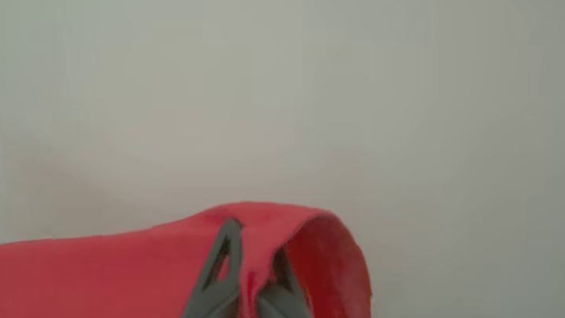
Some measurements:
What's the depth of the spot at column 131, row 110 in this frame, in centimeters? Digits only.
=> 28.6
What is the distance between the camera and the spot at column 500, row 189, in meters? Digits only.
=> 0.287
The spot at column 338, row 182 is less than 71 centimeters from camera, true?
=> Yes
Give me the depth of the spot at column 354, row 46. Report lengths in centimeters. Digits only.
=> 24.8
